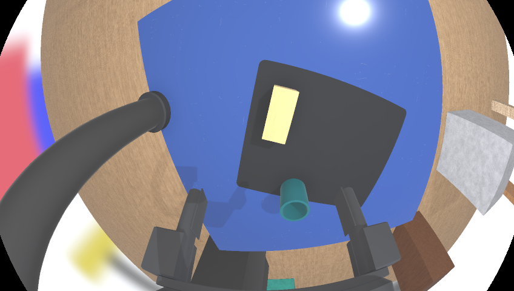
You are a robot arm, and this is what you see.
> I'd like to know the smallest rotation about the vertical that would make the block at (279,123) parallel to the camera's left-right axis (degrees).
78°
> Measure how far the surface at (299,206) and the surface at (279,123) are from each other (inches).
7 inches
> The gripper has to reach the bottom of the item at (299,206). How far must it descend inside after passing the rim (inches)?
3 inches
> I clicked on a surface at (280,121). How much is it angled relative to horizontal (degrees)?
0°
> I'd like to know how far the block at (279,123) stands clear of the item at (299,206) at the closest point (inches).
4 inches
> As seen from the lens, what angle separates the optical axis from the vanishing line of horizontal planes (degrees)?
66°
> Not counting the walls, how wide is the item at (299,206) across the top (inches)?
2 inches
